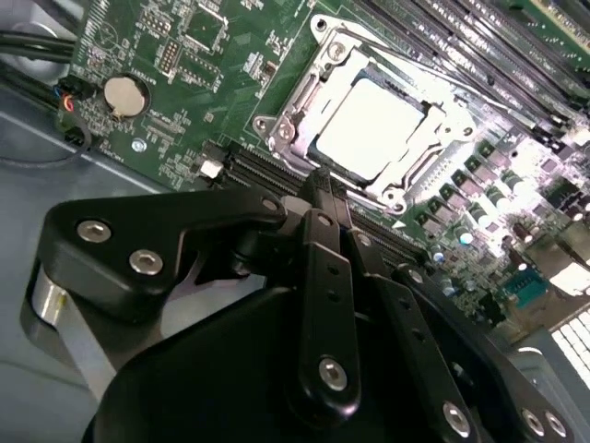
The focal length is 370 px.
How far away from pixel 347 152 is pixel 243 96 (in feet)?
0.198

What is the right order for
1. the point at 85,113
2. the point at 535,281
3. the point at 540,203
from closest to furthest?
the point at 85,113
the point at 540,203
the point at 535,281

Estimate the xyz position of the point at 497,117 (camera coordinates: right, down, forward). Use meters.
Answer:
(0.106, -0.053, 0.188)

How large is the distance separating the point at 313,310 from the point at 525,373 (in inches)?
7.71

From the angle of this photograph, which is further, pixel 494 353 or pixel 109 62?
pixel 109 62

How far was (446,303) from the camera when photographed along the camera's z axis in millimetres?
110

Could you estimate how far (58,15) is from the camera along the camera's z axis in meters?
0.181

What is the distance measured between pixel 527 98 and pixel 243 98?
14.2cm

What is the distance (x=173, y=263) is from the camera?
75 millimetres

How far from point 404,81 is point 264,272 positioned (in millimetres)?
123

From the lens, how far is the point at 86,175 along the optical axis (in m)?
0.191

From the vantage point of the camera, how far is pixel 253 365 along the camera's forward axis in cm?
6.6

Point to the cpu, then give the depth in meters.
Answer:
(370,125), 0.184 meters

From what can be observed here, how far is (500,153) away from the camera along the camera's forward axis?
0.633 ft

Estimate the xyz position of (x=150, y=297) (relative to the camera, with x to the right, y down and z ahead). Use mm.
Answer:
(-27, 15, 68)

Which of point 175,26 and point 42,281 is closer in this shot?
point 42,281

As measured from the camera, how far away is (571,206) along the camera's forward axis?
0.210 m

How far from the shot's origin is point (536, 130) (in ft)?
0.615
